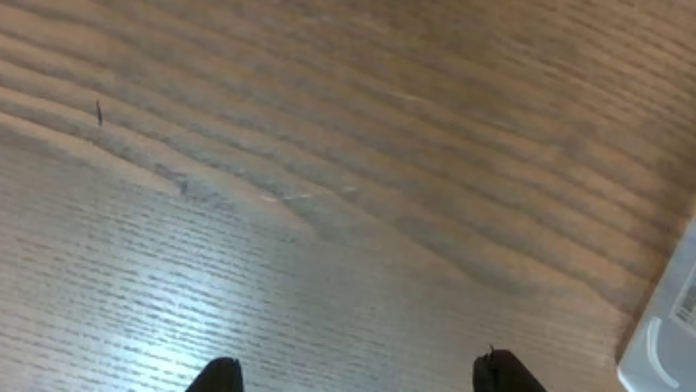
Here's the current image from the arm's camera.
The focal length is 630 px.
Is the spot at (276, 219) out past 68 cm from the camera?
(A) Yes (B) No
B
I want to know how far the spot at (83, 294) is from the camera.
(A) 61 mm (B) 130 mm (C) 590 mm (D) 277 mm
D
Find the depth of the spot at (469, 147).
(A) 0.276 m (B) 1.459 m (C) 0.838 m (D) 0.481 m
A
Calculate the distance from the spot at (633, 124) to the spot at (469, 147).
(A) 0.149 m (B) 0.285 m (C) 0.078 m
C
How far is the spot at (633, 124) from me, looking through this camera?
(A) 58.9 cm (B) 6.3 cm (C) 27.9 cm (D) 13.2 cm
C
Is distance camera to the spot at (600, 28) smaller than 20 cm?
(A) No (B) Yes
A
